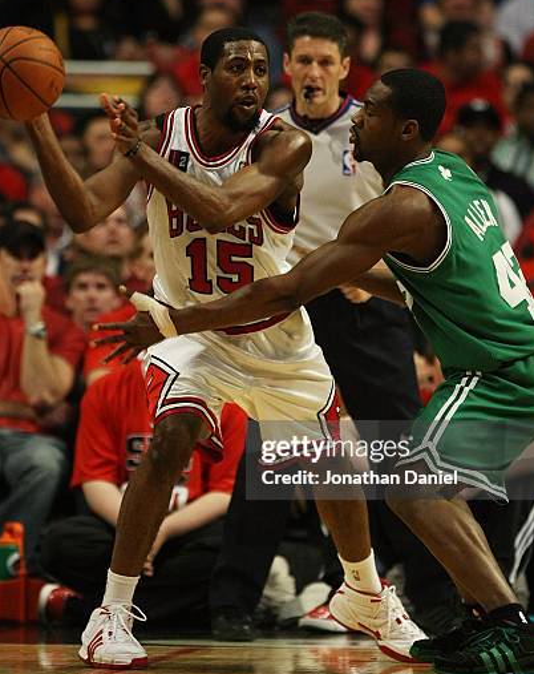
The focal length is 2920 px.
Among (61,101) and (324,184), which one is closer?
(324,184)

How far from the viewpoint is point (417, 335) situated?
51.6 feet

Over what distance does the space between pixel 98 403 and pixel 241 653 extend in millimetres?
2926

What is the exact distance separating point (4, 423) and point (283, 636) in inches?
118

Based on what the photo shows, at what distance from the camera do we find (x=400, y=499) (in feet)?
33.4

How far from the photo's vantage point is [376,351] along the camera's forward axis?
13.6 metres

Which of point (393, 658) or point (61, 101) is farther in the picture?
point (61, 101)

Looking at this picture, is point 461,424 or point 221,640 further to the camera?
point 221,640

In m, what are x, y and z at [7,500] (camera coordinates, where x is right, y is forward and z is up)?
(-1.35, 15.17, -0.85)

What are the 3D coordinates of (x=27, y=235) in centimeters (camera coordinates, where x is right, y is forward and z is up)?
(-136, 1648, 57)

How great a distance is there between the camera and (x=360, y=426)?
13628mm

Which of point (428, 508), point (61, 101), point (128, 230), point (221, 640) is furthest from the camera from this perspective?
point (61, 101)

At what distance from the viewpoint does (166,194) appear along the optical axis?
413 inches

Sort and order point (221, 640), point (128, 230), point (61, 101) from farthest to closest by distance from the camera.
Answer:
1. point (61, 101)
2. point (128, 230)
3. point (221, 640)

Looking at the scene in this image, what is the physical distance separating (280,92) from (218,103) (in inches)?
370

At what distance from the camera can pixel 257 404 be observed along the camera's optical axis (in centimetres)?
1142

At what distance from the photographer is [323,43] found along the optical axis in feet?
45.6

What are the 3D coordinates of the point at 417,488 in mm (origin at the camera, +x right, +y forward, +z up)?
(524, 10145, -527)

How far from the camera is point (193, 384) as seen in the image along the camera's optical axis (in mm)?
10906

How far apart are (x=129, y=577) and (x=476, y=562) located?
1451 mm

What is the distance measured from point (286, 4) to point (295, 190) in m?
14.6

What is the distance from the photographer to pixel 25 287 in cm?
1560

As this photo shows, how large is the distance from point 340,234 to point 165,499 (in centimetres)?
123
